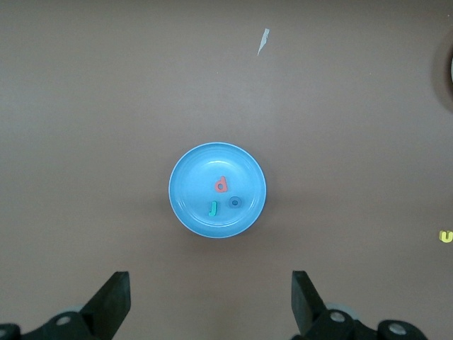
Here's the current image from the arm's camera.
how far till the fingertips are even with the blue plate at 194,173 About 41.4 cm.
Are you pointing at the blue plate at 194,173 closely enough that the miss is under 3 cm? No.
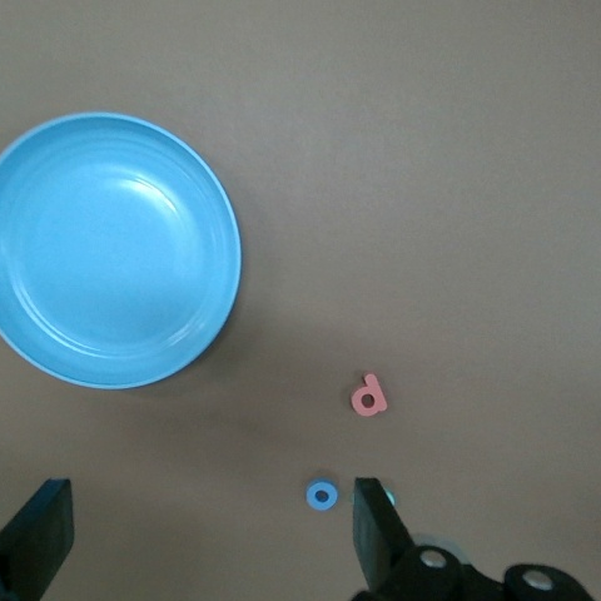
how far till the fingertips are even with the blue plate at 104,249 About 21.3 cm.
